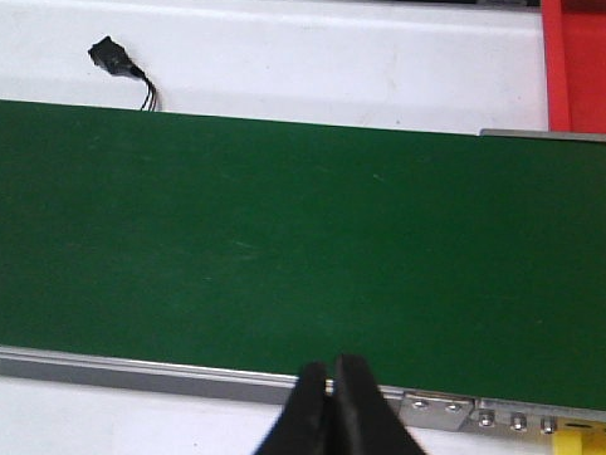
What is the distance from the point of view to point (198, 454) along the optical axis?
34.7cm

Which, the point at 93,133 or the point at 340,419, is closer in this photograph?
the point at 340,419

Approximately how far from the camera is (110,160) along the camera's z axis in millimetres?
359

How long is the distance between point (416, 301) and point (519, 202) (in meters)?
0.080

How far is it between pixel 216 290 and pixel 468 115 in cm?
23.2

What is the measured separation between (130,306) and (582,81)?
346 millimetres

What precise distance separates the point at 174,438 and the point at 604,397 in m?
0.226

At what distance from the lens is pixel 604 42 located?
45.7 centimetres

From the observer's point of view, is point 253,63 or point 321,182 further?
point 253,63

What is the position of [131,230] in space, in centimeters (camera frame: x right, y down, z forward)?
(-9.2, 0.2, 33.7)

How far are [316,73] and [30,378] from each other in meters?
0.282

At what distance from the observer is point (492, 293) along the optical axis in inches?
12.05

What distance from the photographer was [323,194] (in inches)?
13.36

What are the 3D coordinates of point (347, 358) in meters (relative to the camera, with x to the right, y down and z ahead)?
(0.008, 0.024, 0.112)

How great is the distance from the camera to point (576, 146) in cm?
34.0

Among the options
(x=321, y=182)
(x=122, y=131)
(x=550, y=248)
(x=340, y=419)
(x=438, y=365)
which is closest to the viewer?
(x=340, y=419)

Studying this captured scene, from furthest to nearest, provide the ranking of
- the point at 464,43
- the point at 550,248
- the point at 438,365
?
the point at 464,43 > the point at 550,248 > the point at 438,365

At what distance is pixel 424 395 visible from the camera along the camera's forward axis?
0.938 feet

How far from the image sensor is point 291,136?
357mm

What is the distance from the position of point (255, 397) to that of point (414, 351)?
0.097 m

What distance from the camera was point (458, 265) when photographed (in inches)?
12.38

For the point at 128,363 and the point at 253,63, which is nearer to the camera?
the point at 128,363

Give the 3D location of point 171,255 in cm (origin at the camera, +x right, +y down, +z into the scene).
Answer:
(-6.9, 1.5, 32.9)
